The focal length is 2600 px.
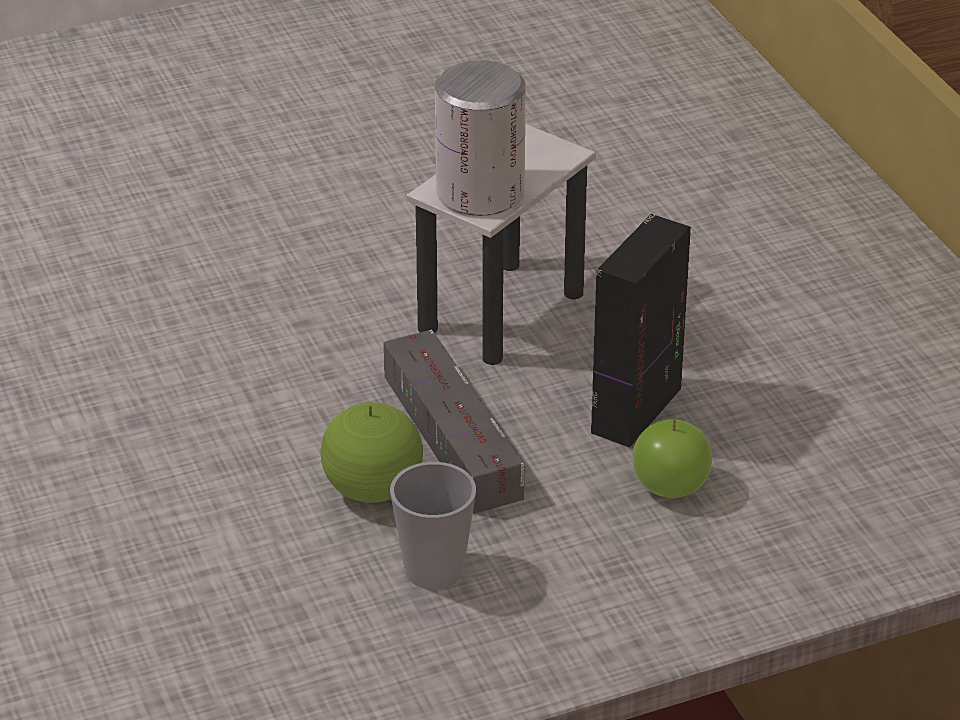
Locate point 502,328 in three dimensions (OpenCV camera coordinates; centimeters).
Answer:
(1.9, -2.7, 221.7)

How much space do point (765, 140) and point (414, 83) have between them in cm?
35.8

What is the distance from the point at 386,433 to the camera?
2.047 m

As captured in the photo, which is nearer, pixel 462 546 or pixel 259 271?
pixel 462 546

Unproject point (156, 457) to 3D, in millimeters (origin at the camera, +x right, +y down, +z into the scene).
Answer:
(-266, 80, 2135)

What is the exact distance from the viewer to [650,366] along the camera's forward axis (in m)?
2.126

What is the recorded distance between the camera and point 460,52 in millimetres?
2646

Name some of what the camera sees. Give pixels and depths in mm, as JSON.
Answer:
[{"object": "cup", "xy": [433, 521], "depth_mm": 1954}, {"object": "box", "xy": [639, 329], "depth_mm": 2078}]

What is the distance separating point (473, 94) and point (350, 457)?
31.1 centimetres

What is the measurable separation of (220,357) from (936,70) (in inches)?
67.89

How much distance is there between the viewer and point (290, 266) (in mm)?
2349

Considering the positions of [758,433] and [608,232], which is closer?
[758,433]

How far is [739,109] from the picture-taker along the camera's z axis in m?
2.560

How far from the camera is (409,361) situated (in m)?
2.173

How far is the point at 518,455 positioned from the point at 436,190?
0.813 feet

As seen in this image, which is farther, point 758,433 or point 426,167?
point 426,167

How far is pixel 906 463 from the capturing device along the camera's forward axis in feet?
6.985

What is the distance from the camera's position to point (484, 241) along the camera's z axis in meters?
2.159
